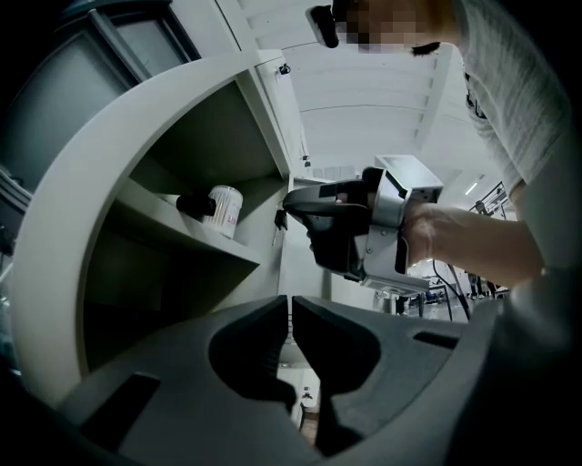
So how far away from us is the point at 264,136 in this picture? Answer in centimetres. No need to be exact. Say it as you would aloud.

twenty-three centimetres

If I'm looking through this camera, how far away is the cup at 221,209? Answer in centimetres. No need to be exact. Say it as you would aloud.

eighteen centimetres

How far off is the point at 384,188 from whoever took this picture? Answer in centimetres. No need to be exact. Say it as you would aloud.

eleven centimetres

How much further from the lens than the point at 377,270 is the point at 292,294? Answer in centimetres. No need to be exact. Say it as you would aloud.

fifteen centimetres

What's the camera's distance to the point at 396,175? Answer in centimetres. No need to be exact. Say it as you would aloud.

eleven centimetres

The point at 341,130 or the point at 367,312: which one is nearer the camera?

the point at 367,312

Can you estimate how far the cup at 221,209 is from the point at 377,270? Answer in centimetres. No need to be exact. Say it as you would aloud.

twenty centimetres

